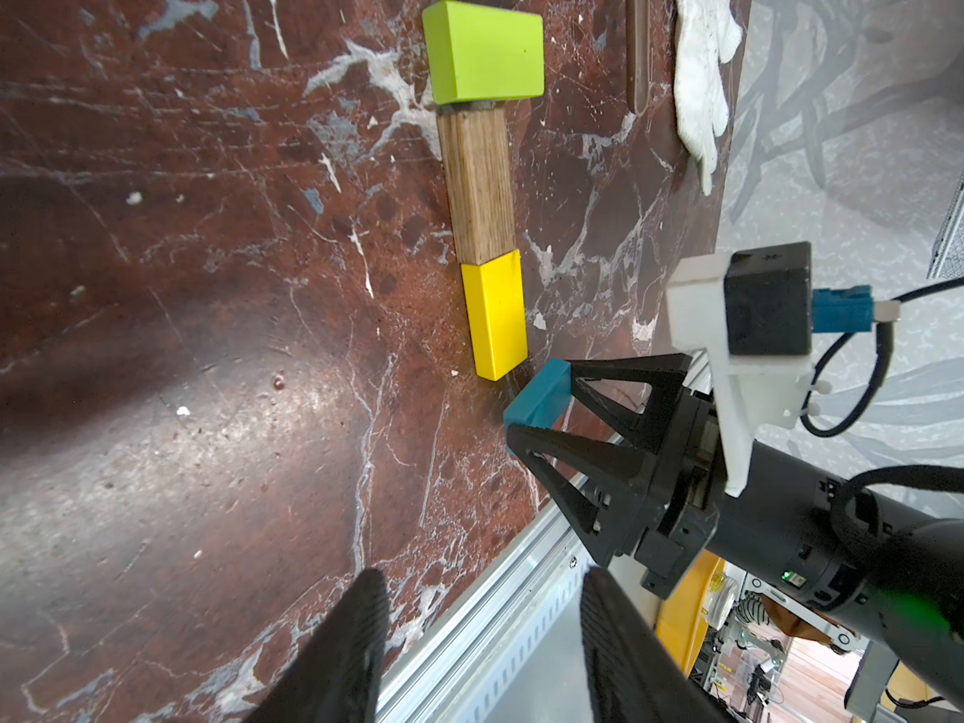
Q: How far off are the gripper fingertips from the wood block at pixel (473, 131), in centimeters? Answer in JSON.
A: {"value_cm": 16.0}
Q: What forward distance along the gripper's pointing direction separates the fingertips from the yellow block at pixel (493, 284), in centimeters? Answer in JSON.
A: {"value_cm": 13.4}
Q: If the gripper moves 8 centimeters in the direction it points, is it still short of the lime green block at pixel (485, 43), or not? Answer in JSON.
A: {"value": true}
